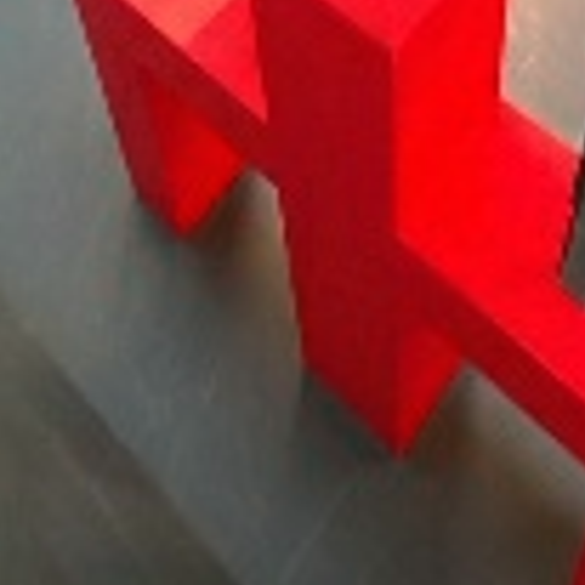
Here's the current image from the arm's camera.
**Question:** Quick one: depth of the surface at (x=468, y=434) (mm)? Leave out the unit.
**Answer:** 205

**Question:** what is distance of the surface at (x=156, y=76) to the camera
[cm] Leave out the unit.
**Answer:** 19

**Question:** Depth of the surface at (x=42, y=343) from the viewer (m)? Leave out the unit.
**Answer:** 0.23

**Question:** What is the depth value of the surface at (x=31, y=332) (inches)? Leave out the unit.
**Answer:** 9

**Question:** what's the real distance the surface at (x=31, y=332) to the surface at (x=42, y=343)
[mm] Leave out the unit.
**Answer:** 4

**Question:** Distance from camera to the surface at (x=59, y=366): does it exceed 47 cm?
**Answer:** no

